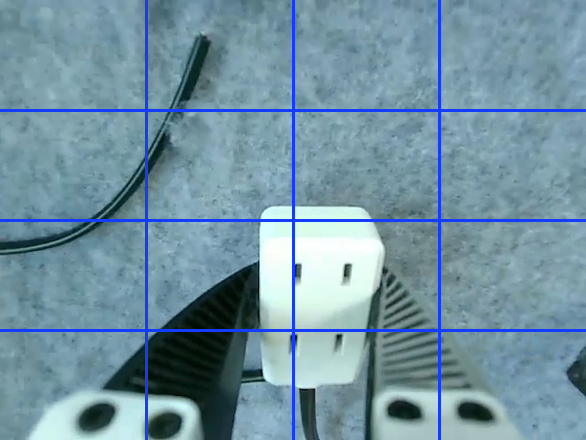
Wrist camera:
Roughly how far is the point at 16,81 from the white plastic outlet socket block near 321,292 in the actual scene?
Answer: 4.4 in
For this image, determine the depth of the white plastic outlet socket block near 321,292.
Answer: 4.4 in
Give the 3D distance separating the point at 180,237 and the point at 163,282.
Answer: 0.8 in
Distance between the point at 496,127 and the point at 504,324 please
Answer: 3.1 in
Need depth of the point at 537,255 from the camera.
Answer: 5.8 in
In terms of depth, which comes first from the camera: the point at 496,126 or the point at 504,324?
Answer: the point at 496,126
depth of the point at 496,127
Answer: 5.1 in
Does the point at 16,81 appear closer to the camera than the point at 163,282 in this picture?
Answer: yes
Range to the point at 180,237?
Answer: 5.9 in
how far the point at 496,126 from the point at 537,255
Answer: 2.0 in
